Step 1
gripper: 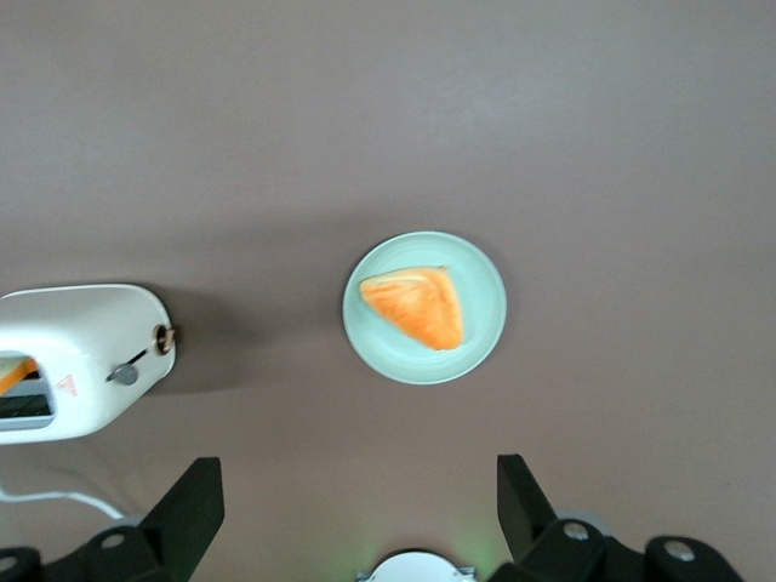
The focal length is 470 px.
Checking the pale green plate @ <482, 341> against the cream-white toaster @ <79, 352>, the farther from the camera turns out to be the pale green plate.
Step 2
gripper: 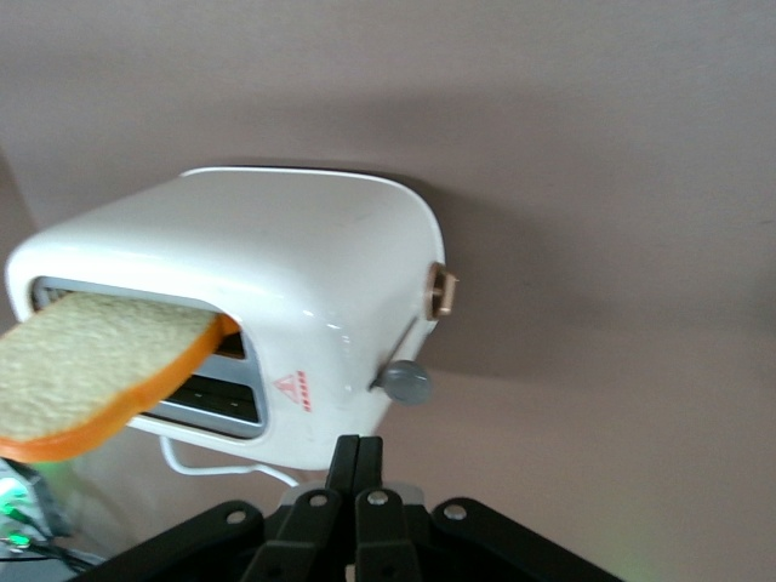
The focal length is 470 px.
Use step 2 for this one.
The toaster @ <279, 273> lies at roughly 20.8 centimetres from the camera.
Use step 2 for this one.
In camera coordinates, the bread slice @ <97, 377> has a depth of 21.7 centimetres.
